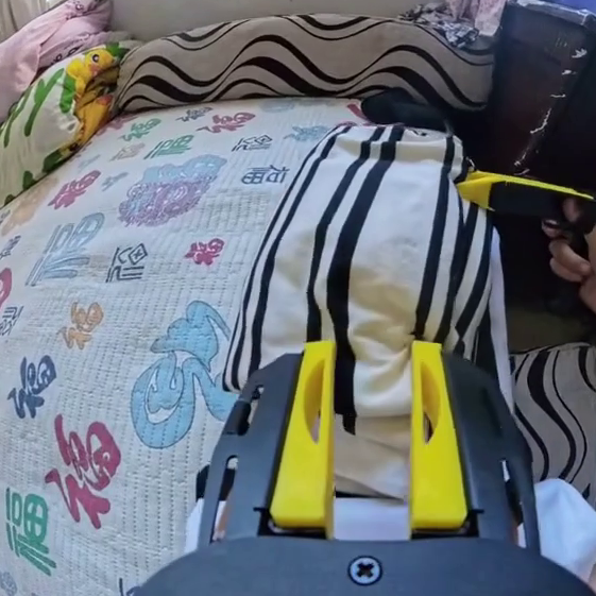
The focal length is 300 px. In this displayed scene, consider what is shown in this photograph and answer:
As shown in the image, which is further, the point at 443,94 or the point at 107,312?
the point at 443,94

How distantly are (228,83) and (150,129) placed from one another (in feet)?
0.73

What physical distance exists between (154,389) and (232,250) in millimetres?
186

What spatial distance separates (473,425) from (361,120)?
0.66 m

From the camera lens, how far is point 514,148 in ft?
1.50

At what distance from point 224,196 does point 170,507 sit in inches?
15.78

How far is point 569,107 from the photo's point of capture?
29.8 centimetres

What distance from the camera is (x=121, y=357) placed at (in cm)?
31.3

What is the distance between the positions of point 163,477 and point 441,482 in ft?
0.89

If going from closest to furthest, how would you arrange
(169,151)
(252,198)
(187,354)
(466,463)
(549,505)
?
(466,463) → (549,505) → (187,354) → (252,198) → (169,151)

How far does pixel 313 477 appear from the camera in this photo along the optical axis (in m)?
0.07

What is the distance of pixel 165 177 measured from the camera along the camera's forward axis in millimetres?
500

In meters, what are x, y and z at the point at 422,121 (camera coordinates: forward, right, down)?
(0.554, 0.245, -0.395)

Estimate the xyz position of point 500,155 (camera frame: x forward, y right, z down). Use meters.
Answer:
(0.511, 0.417, -0.331)

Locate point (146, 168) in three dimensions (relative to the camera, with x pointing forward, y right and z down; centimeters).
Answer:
(53.4, -30.6, -25.2)

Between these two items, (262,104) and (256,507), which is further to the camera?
(262,104)

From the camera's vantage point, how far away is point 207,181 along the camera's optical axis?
1.552ft

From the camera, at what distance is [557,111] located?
12.58 inches

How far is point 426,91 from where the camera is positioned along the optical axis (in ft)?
1.89

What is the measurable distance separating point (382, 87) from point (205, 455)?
2.577 ft

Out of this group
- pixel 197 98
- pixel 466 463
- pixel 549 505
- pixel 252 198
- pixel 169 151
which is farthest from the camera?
pixel 197 98

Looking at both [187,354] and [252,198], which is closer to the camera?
[187,354]

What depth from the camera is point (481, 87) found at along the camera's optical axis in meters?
0.53
